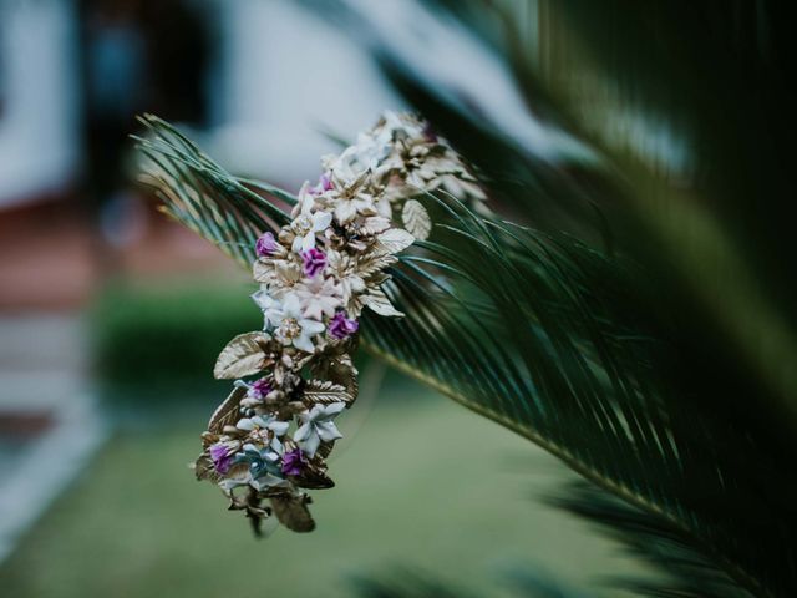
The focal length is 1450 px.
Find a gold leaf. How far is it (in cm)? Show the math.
Position in the image: (242, 356)
Edge pixels: (216, 376), (267, 336)
Apparent span = √((267 - 216)² + (376 - 336)²) = 65 px
True span ≈ 2.9 cm
Distance from the camera = focal length × true span / apparent span = 1450 × 2.9 / 65 = 64.7 cm
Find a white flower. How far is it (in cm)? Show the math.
Position in the image: (289, 320)
Edge pixels: (255, 293), (314, 348)
Apparent span = √((314 - 255)² + (348 - 293)²) = 81 px
True span ≈ 3.7 cm
Distance from the camera = focal length × true span / apparent span = 1450 × 3.7 / 81 = 66.2 cm
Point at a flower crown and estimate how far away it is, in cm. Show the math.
Position in the image: (319, 318)
Edge pixels: (233, 508), (409, 116)
Apparent span = √((409 - 233)² + (508 - 116)²) = 430 px
True span ≈ 20.0 cm
Distance from the camera = focal length × true span / apparent span = 1450 × 20.0 / 430 = 67.4 cm
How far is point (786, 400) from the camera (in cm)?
59.7
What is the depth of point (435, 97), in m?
0.66
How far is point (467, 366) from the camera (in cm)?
71.1
